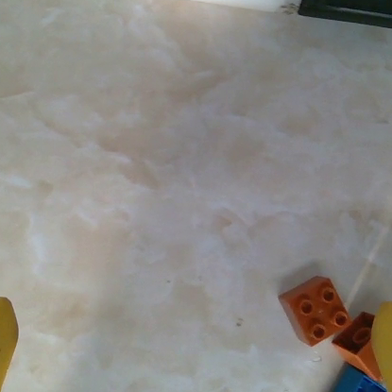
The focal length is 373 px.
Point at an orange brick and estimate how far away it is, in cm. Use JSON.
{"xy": [317, 309], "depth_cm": 23.0}
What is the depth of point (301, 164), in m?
0.27
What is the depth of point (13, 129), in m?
0.25
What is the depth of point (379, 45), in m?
0.29
